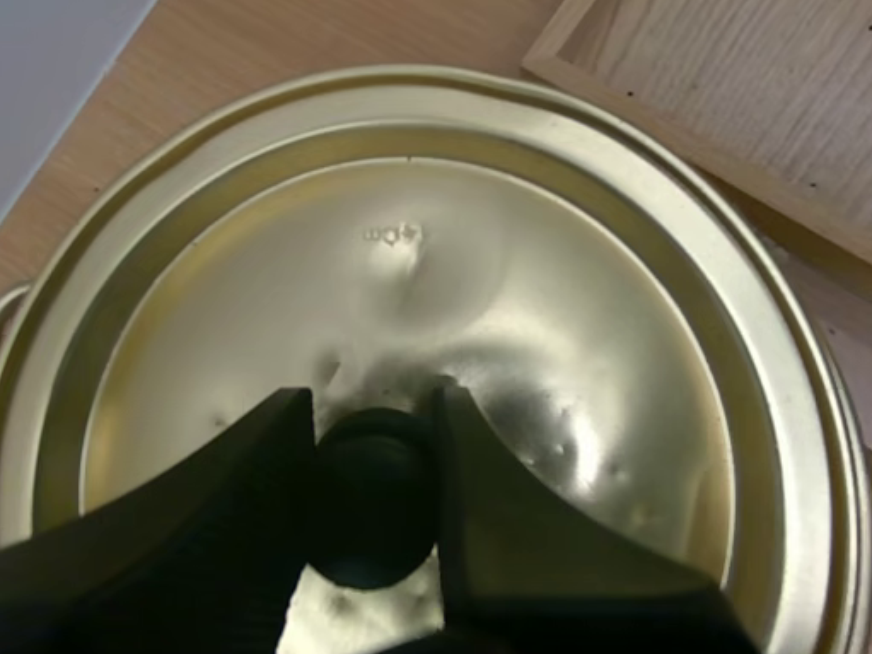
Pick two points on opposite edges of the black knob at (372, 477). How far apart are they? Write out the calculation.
True span ≈ 3.1 cm
Opposite edges: (372, 408), (372, 589)
Span in the image = 589 − 408 = 181 px
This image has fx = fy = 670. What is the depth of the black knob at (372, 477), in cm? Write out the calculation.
Distance = focal length × true span / span in the image = 670 × 3.1 / 181 = 11.5 cm
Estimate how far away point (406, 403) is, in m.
0.138
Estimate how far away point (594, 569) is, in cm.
6.3
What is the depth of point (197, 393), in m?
0.143
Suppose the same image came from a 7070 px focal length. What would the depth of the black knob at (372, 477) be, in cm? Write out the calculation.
Distance = focal length × true span / span in the image = 7070 × 3.1 / 181 = 121.1 cm
